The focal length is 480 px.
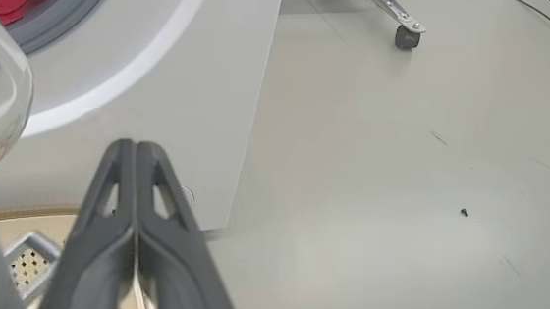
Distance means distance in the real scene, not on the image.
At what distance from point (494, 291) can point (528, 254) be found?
4.22 inches

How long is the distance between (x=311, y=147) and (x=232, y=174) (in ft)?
1.053

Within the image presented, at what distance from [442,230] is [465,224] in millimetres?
44

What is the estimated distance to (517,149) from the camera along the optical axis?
0.998 m

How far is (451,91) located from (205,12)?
2.659ft

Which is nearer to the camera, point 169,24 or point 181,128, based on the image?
point 169,24

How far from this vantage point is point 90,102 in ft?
1.413

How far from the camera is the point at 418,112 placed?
1.027m

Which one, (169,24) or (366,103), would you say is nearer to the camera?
(169,24)

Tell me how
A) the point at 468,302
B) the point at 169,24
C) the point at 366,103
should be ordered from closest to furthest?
the point at 169,24
the point at 468,302
the point at 366,103

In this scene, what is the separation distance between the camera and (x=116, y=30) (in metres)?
0.402

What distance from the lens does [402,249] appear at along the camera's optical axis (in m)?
0.756

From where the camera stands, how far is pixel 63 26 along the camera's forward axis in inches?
14.91

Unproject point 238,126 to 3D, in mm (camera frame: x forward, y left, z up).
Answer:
(525, 39, 29)

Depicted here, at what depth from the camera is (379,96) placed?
1.042 m

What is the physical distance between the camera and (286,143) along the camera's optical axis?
0.868 m

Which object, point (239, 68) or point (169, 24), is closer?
point (169, 24)

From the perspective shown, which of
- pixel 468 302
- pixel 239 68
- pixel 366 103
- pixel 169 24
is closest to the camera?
pixel 169 24

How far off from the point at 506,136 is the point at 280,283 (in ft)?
1.923

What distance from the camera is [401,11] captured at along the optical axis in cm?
121.0

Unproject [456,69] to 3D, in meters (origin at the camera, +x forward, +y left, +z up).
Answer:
(1.181, -0.388, 0.191)

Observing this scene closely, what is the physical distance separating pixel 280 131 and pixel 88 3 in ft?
1.790

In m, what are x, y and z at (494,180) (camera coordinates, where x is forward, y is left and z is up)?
(0.919, -0.352, -0.039)
